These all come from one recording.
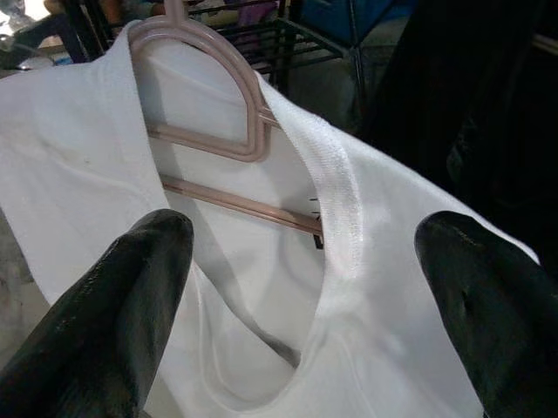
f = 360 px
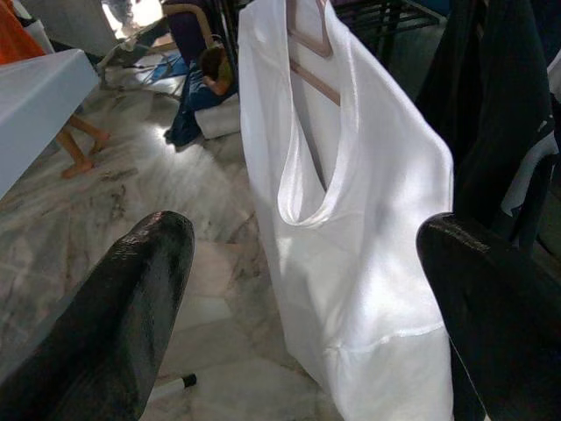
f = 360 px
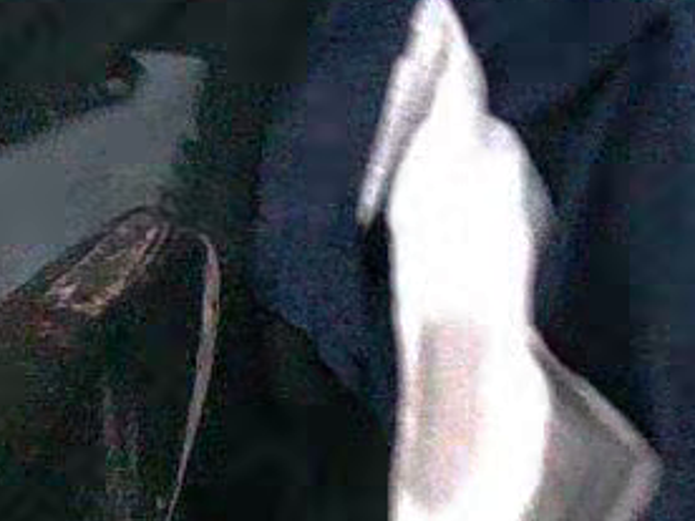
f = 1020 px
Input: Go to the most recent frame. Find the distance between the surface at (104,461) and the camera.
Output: Around 7.7 cm
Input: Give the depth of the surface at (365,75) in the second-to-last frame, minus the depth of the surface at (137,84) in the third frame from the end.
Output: 7.0 cm
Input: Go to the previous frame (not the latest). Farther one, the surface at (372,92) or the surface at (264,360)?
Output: The surface at (264,360)
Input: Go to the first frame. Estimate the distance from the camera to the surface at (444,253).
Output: Around 8.9 cm
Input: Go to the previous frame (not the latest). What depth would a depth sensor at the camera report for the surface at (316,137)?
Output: Around 41.8 cm
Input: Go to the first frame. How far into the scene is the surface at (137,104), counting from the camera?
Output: Around 20.5 cm
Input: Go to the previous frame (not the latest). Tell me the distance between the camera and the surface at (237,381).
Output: Around 87.2 cm
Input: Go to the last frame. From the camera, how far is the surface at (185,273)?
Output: Around 9.3 cm
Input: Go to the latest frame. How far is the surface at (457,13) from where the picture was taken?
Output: Around 29.7 cm
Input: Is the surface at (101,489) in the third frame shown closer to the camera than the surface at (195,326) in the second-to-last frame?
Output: Yes
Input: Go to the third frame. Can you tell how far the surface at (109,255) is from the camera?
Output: Around 8.8 cm
